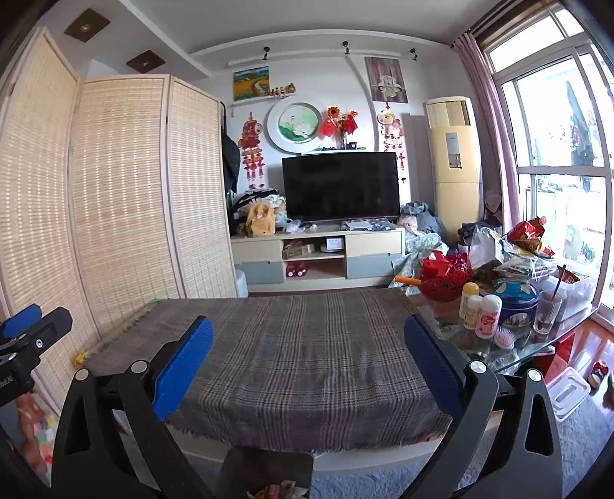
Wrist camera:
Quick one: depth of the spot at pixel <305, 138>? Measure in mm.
2139mm.

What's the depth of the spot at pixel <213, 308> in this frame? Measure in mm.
799mm.

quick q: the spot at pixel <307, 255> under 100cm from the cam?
No.

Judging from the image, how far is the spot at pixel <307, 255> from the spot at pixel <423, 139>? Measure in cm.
170.6cm.

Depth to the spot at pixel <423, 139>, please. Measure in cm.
204.5cm.

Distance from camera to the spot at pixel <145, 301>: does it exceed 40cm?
Yes.

